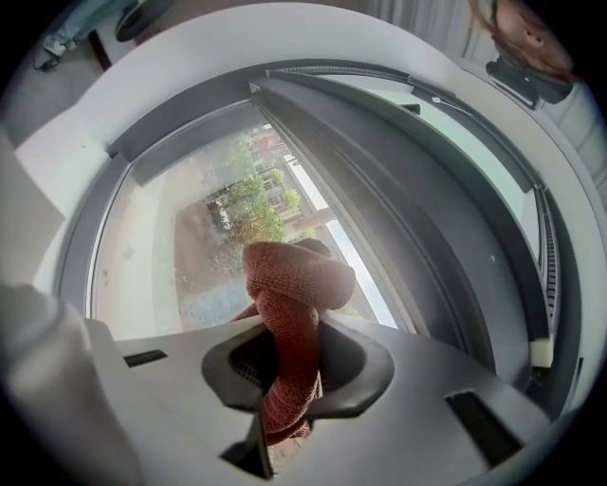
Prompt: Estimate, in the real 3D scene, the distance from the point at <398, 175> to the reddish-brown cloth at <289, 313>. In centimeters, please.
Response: Roughly 11.8 centimeters

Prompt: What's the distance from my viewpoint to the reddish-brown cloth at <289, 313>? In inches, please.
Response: Roughly 2.9 inches

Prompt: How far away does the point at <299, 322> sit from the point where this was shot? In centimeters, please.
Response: Roughly 7.3 centimeters

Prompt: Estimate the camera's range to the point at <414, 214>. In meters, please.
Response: Roughly 0.076 meters

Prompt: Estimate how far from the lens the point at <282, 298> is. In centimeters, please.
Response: Roughly 7.5 centimeters

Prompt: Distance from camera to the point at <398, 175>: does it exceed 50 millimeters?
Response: Yes

